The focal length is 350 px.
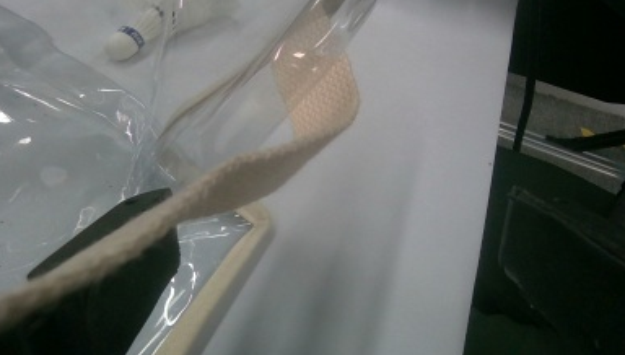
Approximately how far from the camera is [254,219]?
7.04 inches

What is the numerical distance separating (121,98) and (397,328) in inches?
8.42

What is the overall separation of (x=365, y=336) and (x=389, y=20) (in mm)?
289

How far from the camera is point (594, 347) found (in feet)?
0.211

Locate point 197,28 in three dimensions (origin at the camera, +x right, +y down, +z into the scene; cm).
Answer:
(-9.5, -12.3, 29.0)

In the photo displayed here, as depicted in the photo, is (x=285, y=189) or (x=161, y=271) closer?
(x=161, y=271)

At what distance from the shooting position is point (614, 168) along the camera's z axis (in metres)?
1.208

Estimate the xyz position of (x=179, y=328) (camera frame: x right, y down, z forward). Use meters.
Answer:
(-0.052, 0.059, 0.136)

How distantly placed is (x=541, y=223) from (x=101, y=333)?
8.8cm

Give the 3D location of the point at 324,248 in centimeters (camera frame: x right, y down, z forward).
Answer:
(0.6, 3.6, 18.1)

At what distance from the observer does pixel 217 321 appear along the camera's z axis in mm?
150

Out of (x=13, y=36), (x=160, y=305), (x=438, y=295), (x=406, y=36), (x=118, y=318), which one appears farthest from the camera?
(x=406, y=36)

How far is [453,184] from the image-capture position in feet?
0.719

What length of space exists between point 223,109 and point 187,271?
0.115m

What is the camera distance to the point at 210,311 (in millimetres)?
147

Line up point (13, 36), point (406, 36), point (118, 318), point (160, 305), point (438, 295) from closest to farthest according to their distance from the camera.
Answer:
point (118, 318)
point (160, 305)
point (438, 295)
point (13, 36)
point (406, 36)

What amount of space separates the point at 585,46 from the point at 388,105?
1204 mm

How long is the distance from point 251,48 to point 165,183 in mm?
145

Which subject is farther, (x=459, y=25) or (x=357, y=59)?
(x=459, y=25)

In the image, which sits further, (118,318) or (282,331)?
(282,331)

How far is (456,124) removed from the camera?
0.255 meters

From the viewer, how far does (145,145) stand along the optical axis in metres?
0.206

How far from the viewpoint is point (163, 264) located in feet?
0.252
